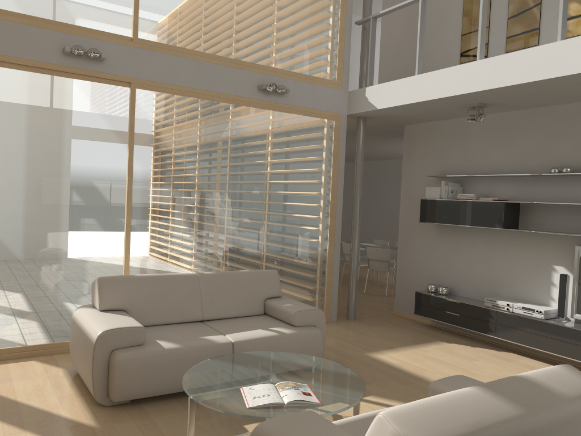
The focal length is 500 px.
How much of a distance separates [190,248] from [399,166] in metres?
8.12

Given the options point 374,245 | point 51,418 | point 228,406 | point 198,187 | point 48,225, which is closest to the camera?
point 228,406

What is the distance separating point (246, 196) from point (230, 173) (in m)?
0.33

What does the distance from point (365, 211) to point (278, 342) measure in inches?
375

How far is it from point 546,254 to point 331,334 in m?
2.53

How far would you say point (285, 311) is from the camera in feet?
15.2

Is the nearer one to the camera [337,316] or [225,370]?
[225,370]

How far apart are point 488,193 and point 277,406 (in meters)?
4.19

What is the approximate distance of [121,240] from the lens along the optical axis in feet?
16.6

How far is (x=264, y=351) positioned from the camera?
4167 millimetres

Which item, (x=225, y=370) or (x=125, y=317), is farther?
(x=125, y=317)

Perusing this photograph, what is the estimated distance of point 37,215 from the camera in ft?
15.2

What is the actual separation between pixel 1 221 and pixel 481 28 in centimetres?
484

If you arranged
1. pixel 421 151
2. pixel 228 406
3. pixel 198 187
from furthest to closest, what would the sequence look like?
pixel 421 151 > pixel 198 187 > pixel 228 406

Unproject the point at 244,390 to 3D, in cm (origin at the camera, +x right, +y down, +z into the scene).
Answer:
(-28, 106, 309)

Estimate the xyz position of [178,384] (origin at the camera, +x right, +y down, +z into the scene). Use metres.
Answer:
(-0.84, 1.25, 3.77)

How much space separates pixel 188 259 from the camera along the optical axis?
5438mm

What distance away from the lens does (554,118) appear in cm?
536

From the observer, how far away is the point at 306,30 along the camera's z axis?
611cm

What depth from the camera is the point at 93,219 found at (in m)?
4.90

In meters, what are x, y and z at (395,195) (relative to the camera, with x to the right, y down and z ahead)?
(2.61, -0.57, 12.55)

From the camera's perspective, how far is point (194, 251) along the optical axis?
547 centimetres

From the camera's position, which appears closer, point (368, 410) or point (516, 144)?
point (368, 410)
